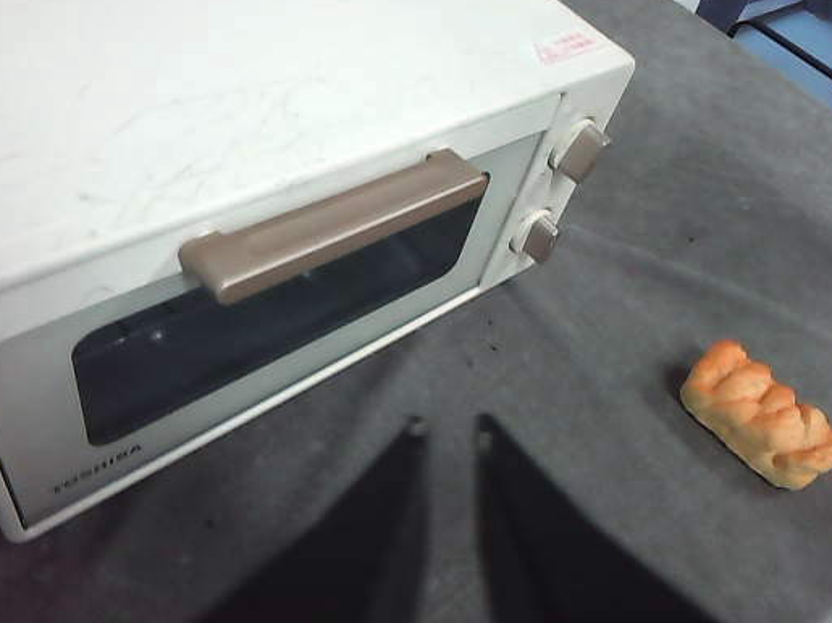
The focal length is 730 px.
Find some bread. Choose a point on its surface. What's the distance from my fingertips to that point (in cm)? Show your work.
Where the fingertips would meet: pixel (459, 438), depth ≈ 12.3 cm
Bread: pixel (763, 412), depth ≈ 48.2 cm
Forward = object depth - fingertip depth = 48.2 - 12.3 = 35.9 cm
Right of the fingertips ≈ 20.2 cm
Down from the fingertips ≈ 6.9 cm
Distance = √(forward² + right² + down²) = √(35.9² + 20.2² + 6.9²) = 41.8 cm
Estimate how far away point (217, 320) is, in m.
0.326
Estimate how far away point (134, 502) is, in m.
0.388
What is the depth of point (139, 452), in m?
0.360
